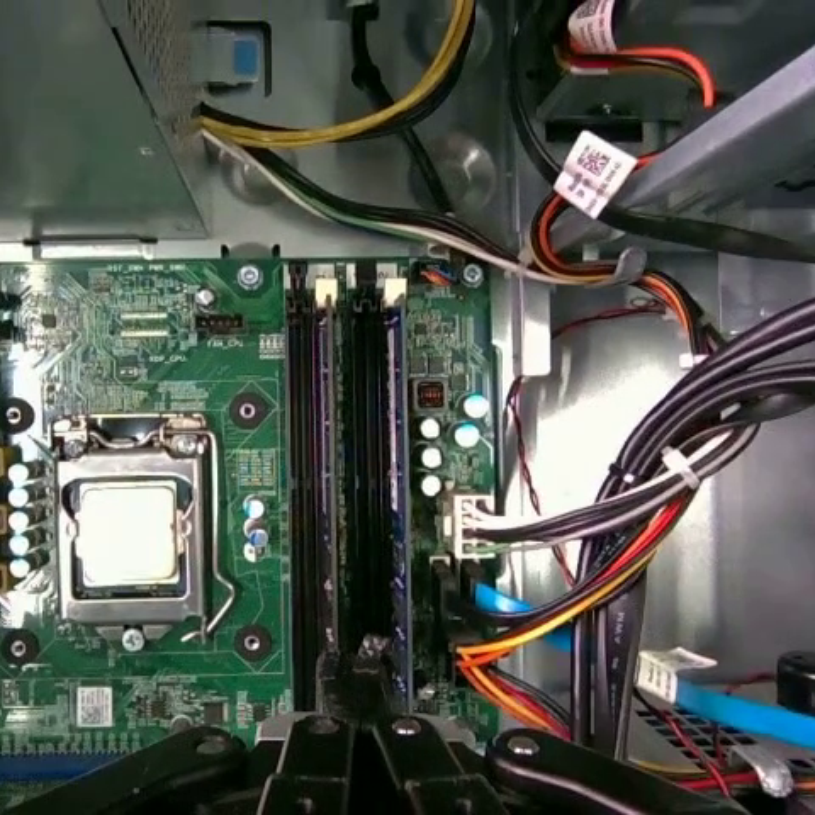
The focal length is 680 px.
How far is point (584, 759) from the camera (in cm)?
9.5
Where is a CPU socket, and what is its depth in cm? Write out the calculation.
Location: (133, 474)
Endpoints: (133, 416), (133, 623)
Size in pixels = 623 − 416 = 207 px
True size ≈ 6.6 cm
Depth = focal length × true size ÷ size in pixels = 680 × 6.6 ÷ 207 = 21.7 cm
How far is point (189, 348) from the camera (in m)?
0.219
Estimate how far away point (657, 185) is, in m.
0.141
